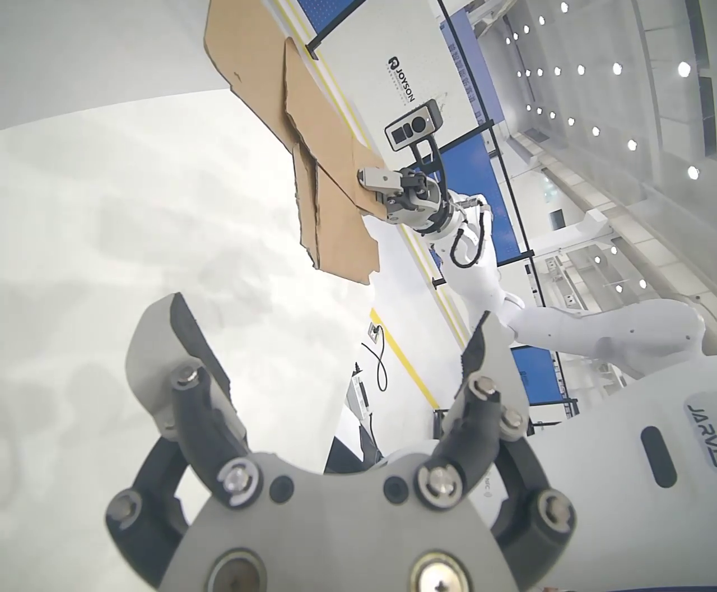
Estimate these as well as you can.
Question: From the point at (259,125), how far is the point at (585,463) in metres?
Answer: 0.79 m

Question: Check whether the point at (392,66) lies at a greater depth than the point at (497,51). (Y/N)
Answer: N

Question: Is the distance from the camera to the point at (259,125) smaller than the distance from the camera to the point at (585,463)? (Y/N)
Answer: N

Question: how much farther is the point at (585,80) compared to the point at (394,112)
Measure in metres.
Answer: 1.70 m

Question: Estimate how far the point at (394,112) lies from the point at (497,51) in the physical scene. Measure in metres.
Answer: 4.92 m

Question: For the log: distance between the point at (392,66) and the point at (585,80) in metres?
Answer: 4.66 m

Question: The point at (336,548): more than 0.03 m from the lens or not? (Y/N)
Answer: Y

